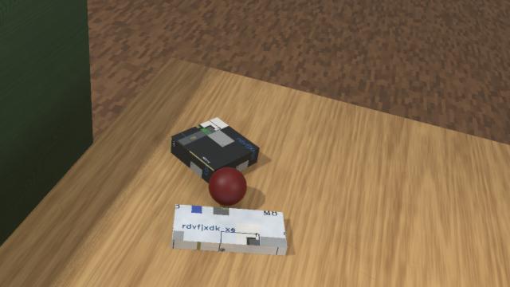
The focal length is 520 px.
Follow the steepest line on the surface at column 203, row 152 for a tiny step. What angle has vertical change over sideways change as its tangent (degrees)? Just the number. 0
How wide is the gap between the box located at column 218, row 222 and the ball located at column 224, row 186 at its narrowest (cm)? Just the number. 0.8
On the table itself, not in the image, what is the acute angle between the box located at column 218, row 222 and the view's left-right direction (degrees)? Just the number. 3
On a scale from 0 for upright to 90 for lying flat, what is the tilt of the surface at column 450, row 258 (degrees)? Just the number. 90
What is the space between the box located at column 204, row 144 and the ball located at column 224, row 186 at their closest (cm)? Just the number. 0.9
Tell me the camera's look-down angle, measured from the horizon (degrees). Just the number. 36
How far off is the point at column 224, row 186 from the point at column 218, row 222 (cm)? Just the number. 6.1
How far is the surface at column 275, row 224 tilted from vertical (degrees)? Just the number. 90
